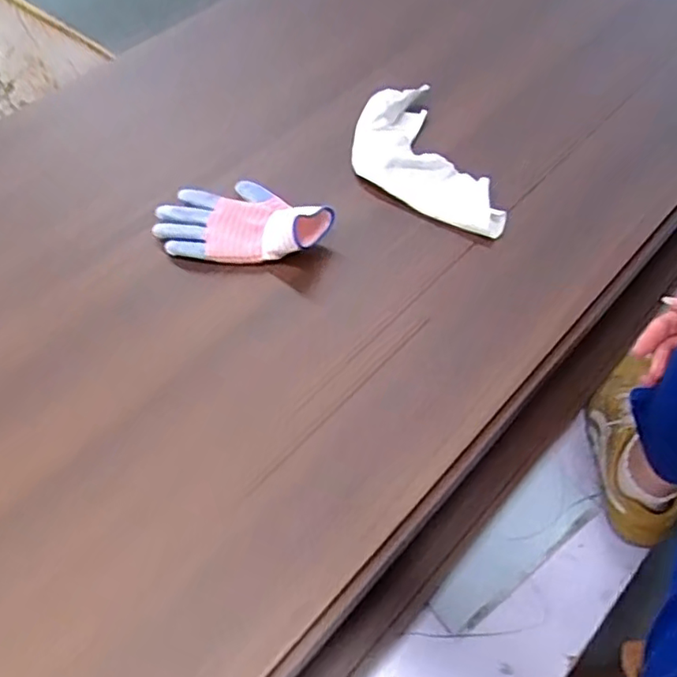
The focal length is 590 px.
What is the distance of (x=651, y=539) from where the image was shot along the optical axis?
65.0 centimetres

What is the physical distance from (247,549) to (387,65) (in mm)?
610

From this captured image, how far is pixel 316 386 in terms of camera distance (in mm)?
548

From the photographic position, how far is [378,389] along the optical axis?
54.3 centimetres

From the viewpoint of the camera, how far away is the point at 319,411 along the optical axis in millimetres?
531

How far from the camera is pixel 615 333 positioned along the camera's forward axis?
72.9cm

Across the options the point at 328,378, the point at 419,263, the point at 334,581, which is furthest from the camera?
the point at 419,263

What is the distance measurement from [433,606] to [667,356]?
1.179 feet

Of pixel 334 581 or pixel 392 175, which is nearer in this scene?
pixel 334 581

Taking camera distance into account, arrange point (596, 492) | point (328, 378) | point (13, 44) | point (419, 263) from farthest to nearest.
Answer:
point (13, 44), point (596, 492), point (419, 263), point (328, 378)

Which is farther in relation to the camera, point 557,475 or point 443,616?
point 557,475

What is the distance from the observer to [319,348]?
0.57 meters

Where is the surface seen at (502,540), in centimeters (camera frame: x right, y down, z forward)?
(18.9, 23.3, 68.3)

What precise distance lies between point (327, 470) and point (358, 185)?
1.088 feet

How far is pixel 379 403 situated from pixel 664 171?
0.48m

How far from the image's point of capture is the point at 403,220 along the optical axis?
64.1 centimetres

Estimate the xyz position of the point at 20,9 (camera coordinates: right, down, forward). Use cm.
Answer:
(-57.0, -59.1, 106.3)

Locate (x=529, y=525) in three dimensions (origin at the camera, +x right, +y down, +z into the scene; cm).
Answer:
(22.3, 21.9, 69.1)

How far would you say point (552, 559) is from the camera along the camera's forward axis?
26.83 inches

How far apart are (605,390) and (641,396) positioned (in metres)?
0.27

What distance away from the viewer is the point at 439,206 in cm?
64.4

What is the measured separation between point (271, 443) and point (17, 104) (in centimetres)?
95.1

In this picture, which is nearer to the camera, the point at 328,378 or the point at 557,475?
the point at 328,378
